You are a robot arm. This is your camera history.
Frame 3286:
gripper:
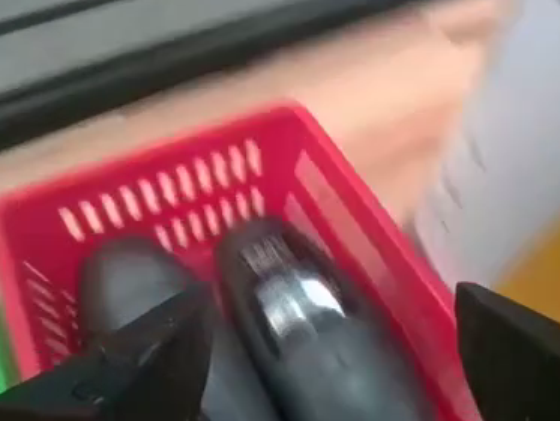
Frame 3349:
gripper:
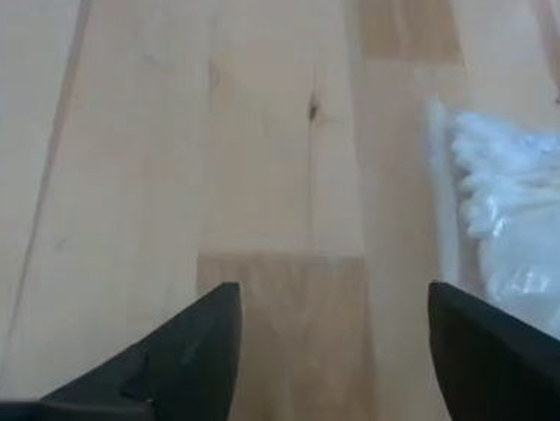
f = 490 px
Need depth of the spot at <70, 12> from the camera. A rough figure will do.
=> about 16 cm
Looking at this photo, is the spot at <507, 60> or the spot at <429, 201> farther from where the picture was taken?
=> the spot at <507, 60>
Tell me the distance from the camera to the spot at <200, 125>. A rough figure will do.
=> about 15 cm
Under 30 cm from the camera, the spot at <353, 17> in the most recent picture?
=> yep
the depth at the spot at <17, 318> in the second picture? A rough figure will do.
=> about 12 cm
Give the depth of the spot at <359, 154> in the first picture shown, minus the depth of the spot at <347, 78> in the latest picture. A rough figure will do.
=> 9 cm
